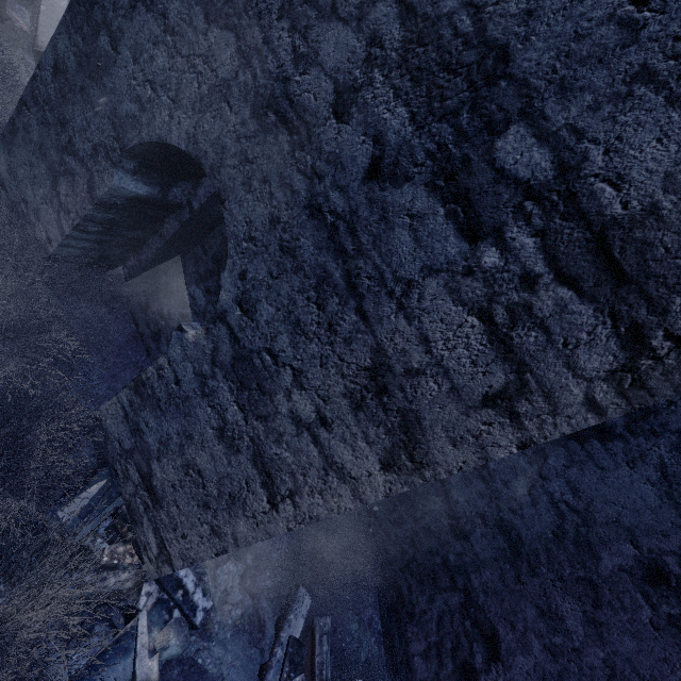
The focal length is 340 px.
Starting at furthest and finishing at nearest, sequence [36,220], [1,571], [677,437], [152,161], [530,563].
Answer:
[530,563] > [677,437] > [36,220] > [152,161] > [1,571]

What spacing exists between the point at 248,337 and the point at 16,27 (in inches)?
171

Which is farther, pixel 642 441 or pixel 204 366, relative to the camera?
pixel 642 441

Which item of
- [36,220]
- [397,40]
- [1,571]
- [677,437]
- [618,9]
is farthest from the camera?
[677,437]

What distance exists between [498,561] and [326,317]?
12.0 ft

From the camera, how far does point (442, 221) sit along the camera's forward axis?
51.1 inches

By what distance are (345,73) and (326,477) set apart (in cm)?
177

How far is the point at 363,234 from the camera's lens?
1.44 metres

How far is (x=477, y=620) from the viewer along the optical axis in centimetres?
350

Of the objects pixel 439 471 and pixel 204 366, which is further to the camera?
pixel 204 366

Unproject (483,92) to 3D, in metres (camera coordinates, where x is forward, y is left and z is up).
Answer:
(1.20, -0.51, 0.88)

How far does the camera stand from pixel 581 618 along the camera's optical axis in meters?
3.05

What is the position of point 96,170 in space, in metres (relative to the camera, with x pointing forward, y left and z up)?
(2.16, 1.55, 1.08)

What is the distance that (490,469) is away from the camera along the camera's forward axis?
142 inches

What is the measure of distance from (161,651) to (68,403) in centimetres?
170

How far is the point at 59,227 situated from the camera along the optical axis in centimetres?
239

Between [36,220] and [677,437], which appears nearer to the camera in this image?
[36,220]

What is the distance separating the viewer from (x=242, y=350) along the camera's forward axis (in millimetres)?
1771

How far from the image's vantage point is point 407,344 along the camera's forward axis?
1.39 m

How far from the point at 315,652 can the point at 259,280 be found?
3282 millimetres

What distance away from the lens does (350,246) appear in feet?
4.81

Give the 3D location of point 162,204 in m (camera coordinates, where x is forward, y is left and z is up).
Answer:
(2.46, 1.29, 0.98)

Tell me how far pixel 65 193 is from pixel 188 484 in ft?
6.97
